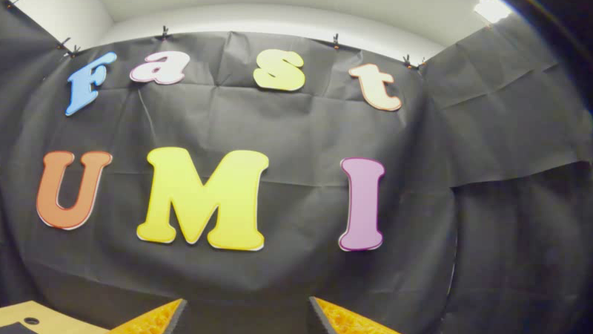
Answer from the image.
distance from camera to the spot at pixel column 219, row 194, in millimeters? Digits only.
576
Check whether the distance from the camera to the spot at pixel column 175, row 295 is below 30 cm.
no
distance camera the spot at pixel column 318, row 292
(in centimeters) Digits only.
57.7
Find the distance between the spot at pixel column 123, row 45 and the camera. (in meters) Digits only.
0.637
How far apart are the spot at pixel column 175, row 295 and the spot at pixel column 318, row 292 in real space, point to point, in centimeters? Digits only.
39.2
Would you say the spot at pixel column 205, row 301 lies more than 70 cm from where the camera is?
no
